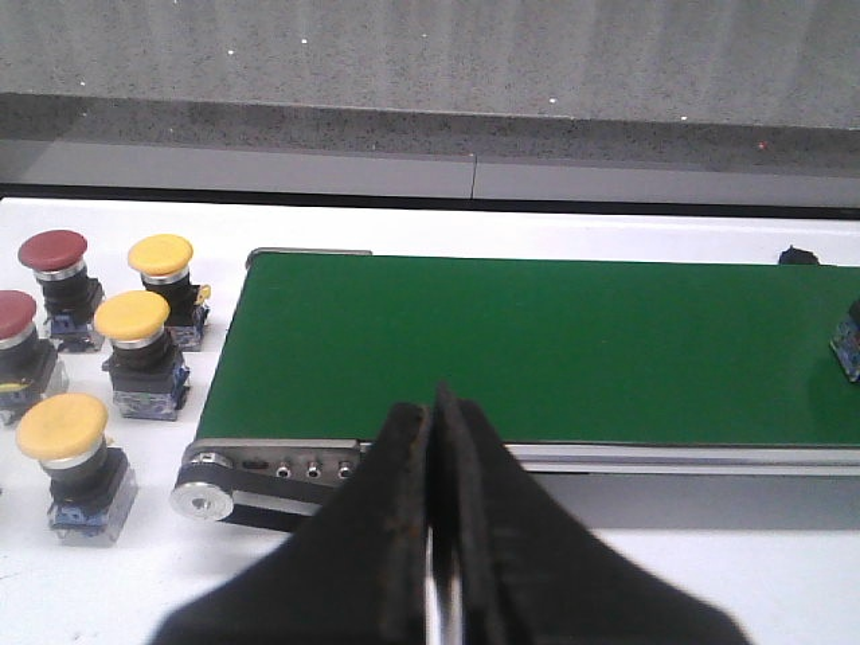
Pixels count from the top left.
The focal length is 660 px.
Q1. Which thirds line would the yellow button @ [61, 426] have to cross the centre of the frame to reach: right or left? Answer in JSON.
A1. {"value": "right"}

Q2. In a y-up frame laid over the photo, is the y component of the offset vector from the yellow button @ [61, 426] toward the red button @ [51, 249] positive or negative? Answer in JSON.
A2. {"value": "positive"}

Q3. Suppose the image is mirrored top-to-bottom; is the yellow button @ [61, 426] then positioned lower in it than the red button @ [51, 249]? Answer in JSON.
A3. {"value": "no"}

